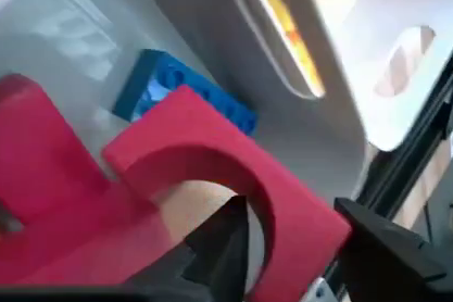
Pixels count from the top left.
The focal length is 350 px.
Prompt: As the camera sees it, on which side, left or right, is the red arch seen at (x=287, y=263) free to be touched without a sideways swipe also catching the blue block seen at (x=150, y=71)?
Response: right

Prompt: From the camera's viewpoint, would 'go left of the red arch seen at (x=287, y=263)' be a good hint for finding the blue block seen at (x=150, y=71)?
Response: yes

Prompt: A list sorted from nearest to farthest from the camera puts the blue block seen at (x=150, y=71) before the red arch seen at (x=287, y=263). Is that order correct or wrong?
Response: wrong

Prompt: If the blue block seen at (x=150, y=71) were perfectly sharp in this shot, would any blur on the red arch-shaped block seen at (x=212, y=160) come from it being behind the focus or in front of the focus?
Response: in front of the focus

